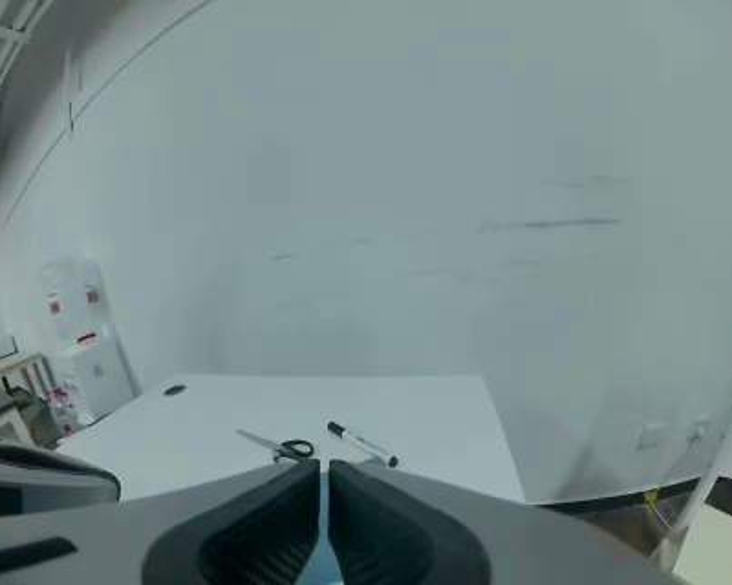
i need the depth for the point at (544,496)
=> 0.765 m
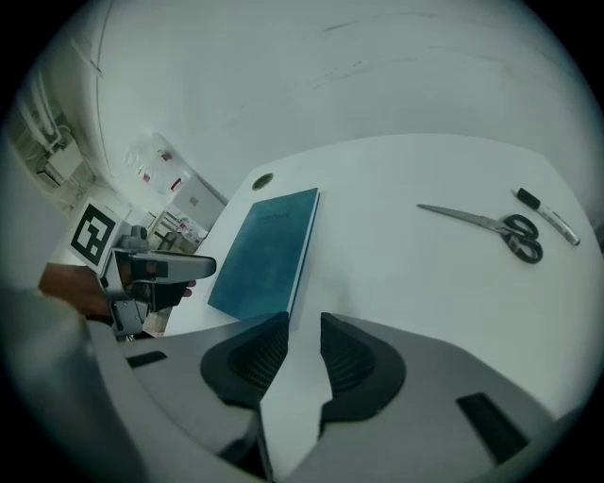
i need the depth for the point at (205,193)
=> 0.950 m
